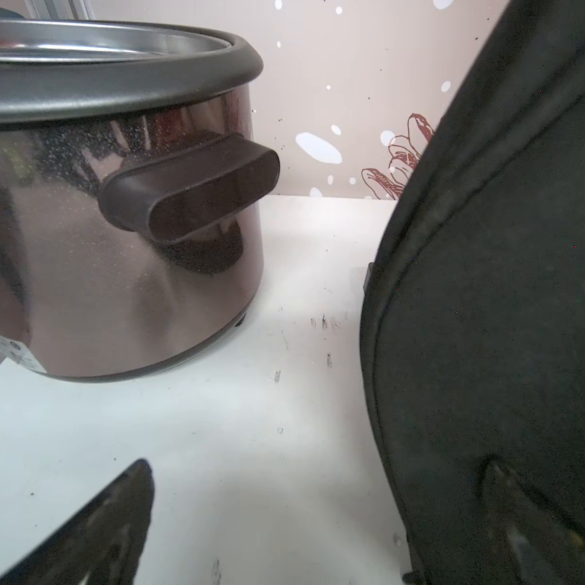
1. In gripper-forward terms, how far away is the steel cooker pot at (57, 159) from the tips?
66 mm
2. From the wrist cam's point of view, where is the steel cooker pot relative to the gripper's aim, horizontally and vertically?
left 96 mm, up 72 mm
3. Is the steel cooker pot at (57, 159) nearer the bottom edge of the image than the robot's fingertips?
no
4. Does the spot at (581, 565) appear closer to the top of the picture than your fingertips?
no
